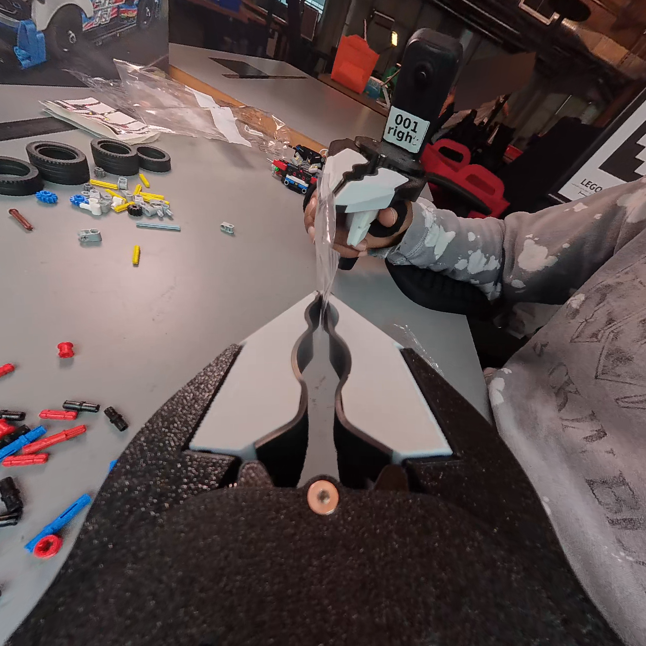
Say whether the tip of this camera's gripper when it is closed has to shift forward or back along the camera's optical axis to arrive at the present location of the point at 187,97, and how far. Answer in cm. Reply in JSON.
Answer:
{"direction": "forward", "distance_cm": 31.7}

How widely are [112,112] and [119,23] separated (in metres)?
0.173

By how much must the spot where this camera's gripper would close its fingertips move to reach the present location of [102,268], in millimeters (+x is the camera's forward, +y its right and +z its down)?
(73, -184, -31)

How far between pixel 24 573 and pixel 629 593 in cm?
32.2

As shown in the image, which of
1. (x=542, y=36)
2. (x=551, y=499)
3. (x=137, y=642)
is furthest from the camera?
(x=542, y=36)

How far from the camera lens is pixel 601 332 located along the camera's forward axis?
25.2 cm

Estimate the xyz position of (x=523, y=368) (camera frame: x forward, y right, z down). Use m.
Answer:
(0.319, 0.235, 0.054)

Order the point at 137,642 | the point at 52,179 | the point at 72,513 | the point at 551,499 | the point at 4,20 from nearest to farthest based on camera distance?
the point at 137,642 < the point at 72,513 < the point at 551,499 < the point at 52,179 < the point at 4,20

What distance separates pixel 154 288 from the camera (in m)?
0.232

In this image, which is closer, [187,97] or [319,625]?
[319,625]

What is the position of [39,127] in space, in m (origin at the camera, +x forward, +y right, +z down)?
(0.318, -0.332, -0.229)

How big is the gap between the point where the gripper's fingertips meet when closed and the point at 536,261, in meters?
0.355

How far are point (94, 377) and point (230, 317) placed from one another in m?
0.103

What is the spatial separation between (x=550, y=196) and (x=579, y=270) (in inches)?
17.64

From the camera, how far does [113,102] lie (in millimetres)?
393

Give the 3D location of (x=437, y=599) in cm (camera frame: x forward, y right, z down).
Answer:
(4.0, 1.7, 4.1)

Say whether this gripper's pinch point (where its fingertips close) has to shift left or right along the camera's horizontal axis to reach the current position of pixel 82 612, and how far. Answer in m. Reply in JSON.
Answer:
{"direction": "left", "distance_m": 0.035}

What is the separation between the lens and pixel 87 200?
0.262 meters

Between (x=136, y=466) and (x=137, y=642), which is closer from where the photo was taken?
(x=137, y=642)

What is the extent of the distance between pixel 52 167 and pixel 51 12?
0.288 metres

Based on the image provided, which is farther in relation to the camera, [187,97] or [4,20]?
[187,97]

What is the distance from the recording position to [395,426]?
69 mm

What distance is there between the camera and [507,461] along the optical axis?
2.44 inches

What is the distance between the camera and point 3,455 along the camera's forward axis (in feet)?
0.430

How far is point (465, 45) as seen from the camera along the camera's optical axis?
4.431 meters

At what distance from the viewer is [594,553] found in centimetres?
18.2

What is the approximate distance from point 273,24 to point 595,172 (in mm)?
4482
